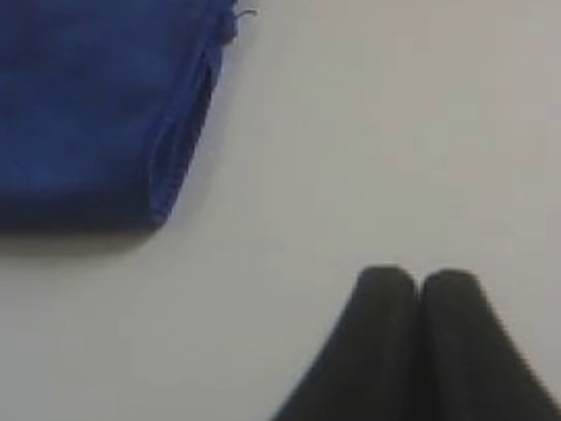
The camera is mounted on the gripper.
| depth reading for the spot at pixel [127, 334] (millimeters) | 331 |
| the spot at pixel [174, 212] to the spot at pixel [127, 334] straight line (millimeters) | 54 |
| the spot at pixel [174, 212] z distance from camera (millimeters) | 369 |
| the spot at pixel [425, 399] range from camera (millimeters) | 98 |
| distance from camera to the spot at pixel [390, 231] (millimeters) | 349 |
